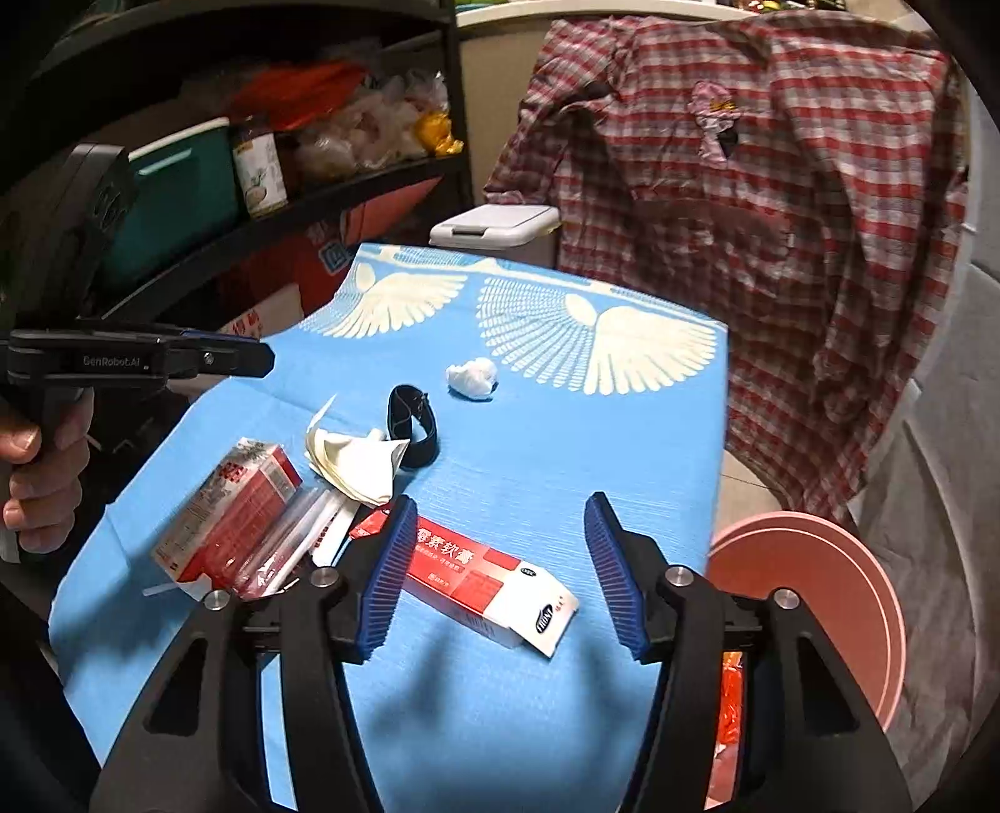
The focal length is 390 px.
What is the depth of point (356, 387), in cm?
33.1
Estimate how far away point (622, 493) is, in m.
0.23
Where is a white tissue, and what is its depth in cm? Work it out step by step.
Pixel: (474, 379)
Edges: (450, 387), (496, 373)
Span in the image = sqrt((496 - 450)**2 + (387 - 373)**2) = 48 px
Actual span ~ 4.0 cm
Depth = focal length * actual span / span in the image = 390 * 4.0 / 48 = 32.5 cm
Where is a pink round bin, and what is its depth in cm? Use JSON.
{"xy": [782, 548], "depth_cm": 25.3}
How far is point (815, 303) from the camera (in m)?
0.39
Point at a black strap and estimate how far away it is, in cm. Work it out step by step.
Pixel: (407, 402)
Edges: (388, 429), (435, 422)
Span in the image = sqrt((435 - 388)**2 + (429 - 422)**2) = 48 px
Actual span ~ 3.4 cm
Depth = focal length * actual span / span in the image = 390 * 3.4 / 48 = 27.6 cm
